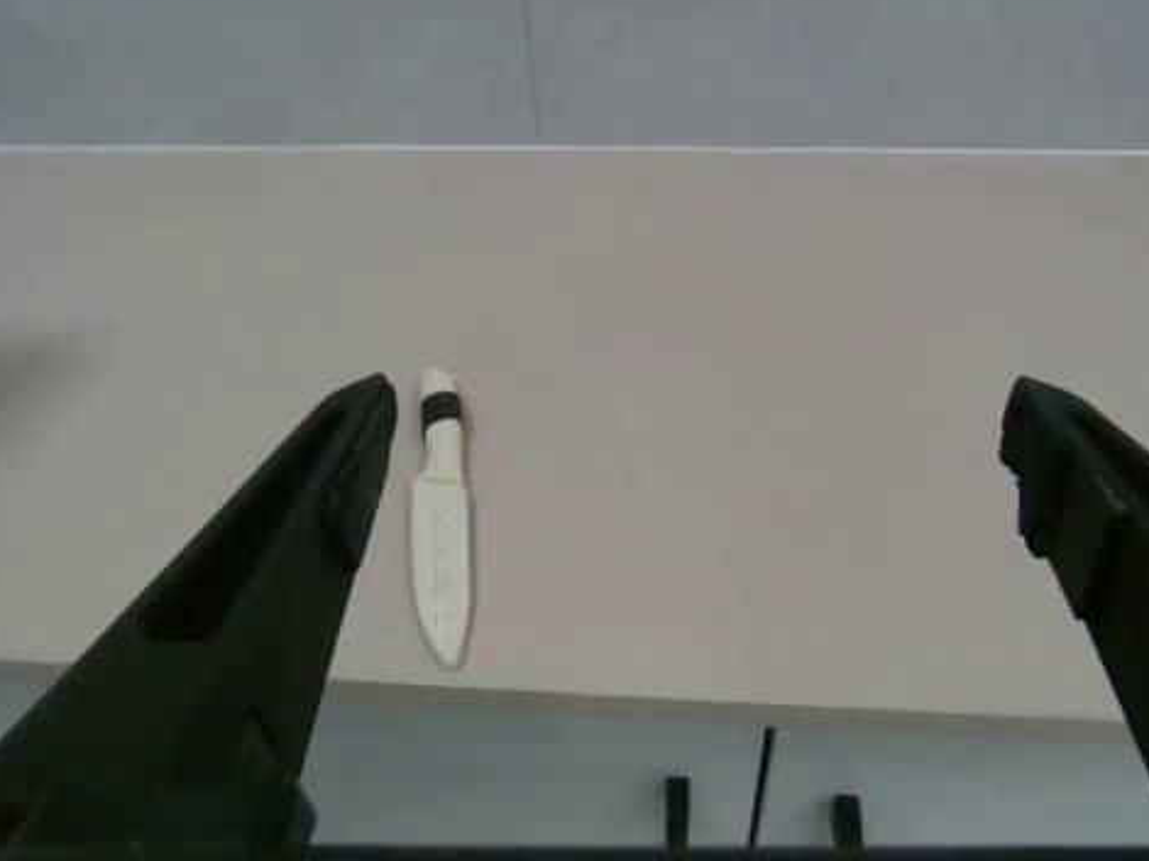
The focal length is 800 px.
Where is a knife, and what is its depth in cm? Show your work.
Pixel: (441, 522)
Edges: (408, 519), (469, 517)
Apparent size = √((469 - 408)² + (519 - 517)²) = 61 px
Real size ≈ 2.9 cm
Distance from the camera = focal length × real size / apparent size = 800 × 2.9 / 61 = 38.0 cm
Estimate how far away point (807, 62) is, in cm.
67.5
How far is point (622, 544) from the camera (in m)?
0.366
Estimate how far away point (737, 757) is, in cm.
35.1
